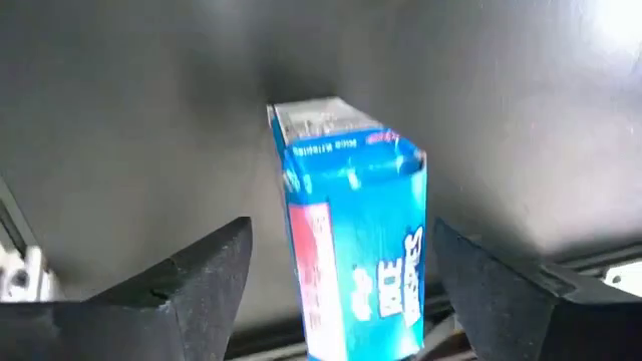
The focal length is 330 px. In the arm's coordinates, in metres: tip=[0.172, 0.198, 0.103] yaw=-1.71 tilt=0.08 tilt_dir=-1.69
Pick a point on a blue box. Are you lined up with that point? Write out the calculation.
Blue box: pixel (355, 173)
Going straight down, the gripper lands at: (350, 236)
Gap right in the picture ≈ -0.002 m
Gap up in the picture ≈ 0.027 m
Picture right, in the arm's axes = (cos(yaw), sin(yaw)) = (cos(-1.71), sin(-1.71)) = (-0.139, -0.990)
Picture up, in the arm's axes = (-sin(yaw), cos(yaw)) = (0.990, -0.139)
Move = gap right × picture right + gap up × picture up = -0.002 × (-0.139, -0.990) + 0.027 × (0.990, -0.139) = (0.027, -0.002) m
Target = tip + move = (0.172, 0.198) + (0.027, -0.002) = (0.199, 0.196) m
Distance to move = √(0.027² + (-0.002)²) = 0.027 m
Lined up (within 0.02 m)? 0.027 ≥ 0.02, so no
